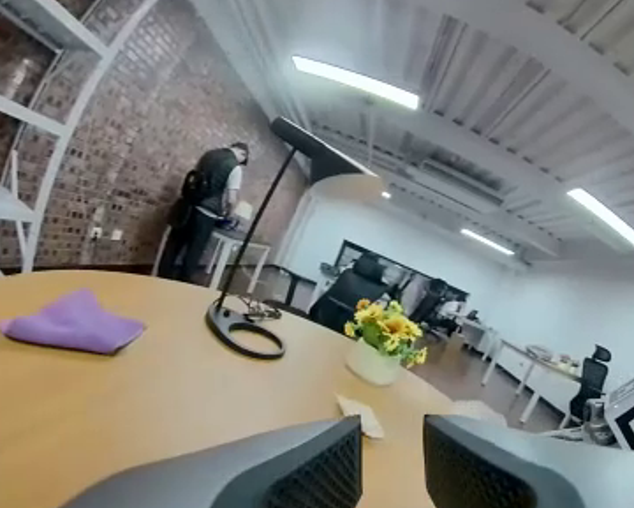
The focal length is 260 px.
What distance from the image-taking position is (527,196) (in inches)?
123.80

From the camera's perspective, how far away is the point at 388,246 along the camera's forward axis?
517.6 centimetres

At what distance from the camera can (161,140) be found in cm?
237.8

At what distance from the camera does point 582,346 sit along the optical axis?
2420 mm

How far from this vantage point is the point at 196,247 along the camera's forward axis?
2.519m

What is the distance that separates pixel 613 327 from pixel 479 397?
2144 millimetres

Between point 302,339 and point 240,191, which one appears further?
point 240,191

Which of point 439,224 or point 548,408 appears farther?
point 439,224

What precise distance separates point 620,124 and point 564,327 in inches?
127.67

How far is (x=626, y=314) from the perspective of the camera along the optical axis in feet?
6.124

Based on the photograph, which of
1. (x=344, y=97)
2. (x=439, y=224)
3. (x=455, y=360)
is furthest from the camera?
(x=439, y=224)

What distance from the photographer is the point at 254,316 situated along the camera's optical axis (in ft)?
2.243

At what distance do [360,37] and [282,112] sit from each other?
185.7cm

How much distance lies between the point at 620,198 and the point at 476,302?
3305 mm

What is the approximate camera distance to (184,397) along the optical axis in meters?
0.327

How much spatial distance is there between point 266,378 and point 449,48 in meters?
2.660

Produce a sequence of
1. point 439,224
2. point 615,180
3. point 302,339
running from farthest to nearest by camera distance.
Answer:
point 439,224
point 615,180
point 302,339

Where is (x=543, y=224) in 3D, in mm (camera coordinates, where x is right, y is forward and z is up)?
(3873, 3565, 612)

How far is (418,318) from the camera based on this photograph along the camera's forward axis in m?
2.023

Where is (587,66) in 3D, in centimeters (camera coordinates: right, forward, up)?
(161.4, 97.1, 132.1)

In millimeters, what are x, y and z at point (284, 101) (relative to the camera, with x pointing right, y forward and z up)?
(-494, 3358, 1969)

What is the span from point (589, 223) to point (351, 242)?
411.2 centimetres

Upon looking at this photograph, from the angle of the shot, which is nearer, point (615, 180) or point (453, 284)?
point (615, 180)
